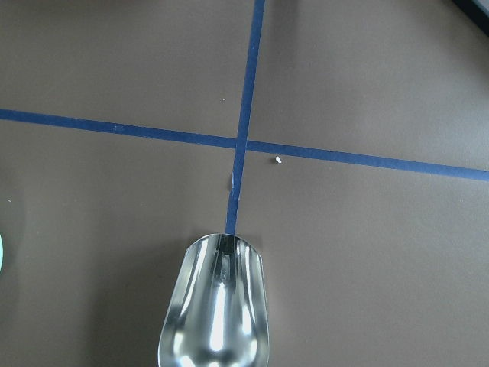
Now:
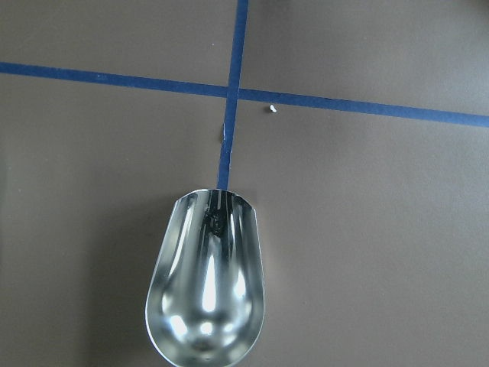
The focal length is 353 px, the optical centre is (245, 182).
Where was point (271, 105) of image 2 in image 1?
[277, 156]
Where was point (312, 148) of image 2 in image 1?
[314, 197]
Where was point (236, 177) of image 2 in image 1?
[243, 223]
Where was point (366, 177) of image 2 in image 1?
[364, 224]
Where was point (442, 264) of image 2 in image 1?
[433, 305]
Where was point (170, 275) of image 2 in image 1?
[180, 316]
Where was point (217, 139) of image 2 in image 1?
[226, 187]
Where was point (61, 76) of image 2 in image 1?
[80, 126]
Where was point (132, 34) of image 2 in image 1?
[148, 88]
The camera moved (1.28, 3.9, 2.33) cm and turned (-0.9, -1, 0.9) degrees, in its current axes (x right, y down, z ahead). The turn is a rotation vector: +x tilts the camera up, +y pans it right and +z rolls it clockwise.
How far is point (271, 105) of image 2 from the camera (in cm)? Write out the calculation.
Same point in image 1: (277, 156)
Lens distortion: small
With the camera's turn undone = (277, 156) rotated by (0.9, 1, -0.9) degrees = (283, 150)
Disparity in y = 150 - 105 = 45 px
Pixels from centre = 150 - 182 = -32 px
Depth = (focal length × move down - pixels from centre × move ahead) / disparity = (353 × 3.9 - (-32) × 2.33) / 45 = (1376.7 - (-74.56)) / 45 = 1451.26 / 45 = 32.3 cm
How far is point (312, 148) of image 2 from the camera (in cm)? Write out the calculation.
Same point in image 1: (314, 197)
Lens distortion: small
With the camera's turn undone = (314, 197) rotated by (0.9, 1, -0.9) degrees = (321, 190)
Disparity in y = 190 - 148 = 42 px
Pixels from centre = 190 - 182 = 8 px
Depth = (focal length × move down - pixels from centre × move ahead) / disparity = (353 × 3.9 - 8 × 2.33) / 42 = (1376.7 - 18.64) / 42 = 1358.06 / 42 = 32.3 cm
